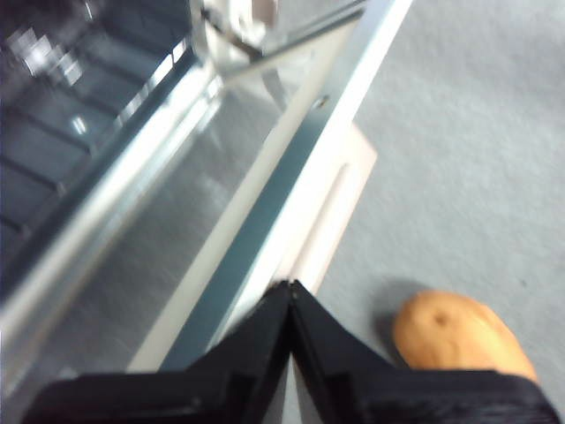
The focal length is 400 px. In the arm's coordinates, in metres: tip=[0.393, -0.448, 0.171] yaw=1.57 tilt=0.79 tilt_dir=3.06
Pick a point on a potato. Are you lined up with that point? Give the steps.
Potato: pixel (461, 336)
Where the gripper would land if lowered vertically: (273, 353)
Error right in the image: about 0.110 m
Error up in the image: about 0.007 m
Image right, in the arm's axes = (cos(yaw), sin(yaw)) = (cos(1.57), sin(1.57)) = (0.001, 1.000)
Image up, in the arm's axes = (-sin(yaw), cos(yaw)) = (-1.000, 0.001)
Move = error right * image right + error up * image up = 0.110 * (0.001, 1.000) + 0.007 * (-1.000, 0.001) = (-0.007, 0.110) m
Goal = tip + move = (0.393, -0.448) + (-0.007, 0.110) = (0.386, -0.338) m
Distance to move = sqrt((-0.007)^2 + 0.110^2) = 0.110 m
Lined up (within 0.02 m)? 0.110 >= 0.02, so no
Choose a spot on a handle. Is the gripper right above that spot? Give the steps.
Handle: pixel (339, 213)
Where the gripper would land if lowered vertically: (273, 353)
Error right in the image: about 0.020 m
Error up in the image: about 0.039 m
Image right, in the arm's axes = (cos(yaw), sin(yaw)) = (cos(1.57), sin(1.57)) = (0.001, 1.000)
Image up, in the arm's axes = (-sin(yaw), cos(yaw)) = (-1.000, 0.001)
Move = error right * image right + error up * image up = 0.020 * (0.001, 1.000) + 0.039 * (-1.000, 0.001) = (-0.039, 0.020) m
Goal = tip + move = (0.393, -0.448) + (-0.039, 0.020) = (0.354, -0.428) m
Distance to move = sqrt((-0.039)^2 + 0.020^2) = 0.044 m
Lined up (within 0.02 m)? 0.044 >= 0.02, so no
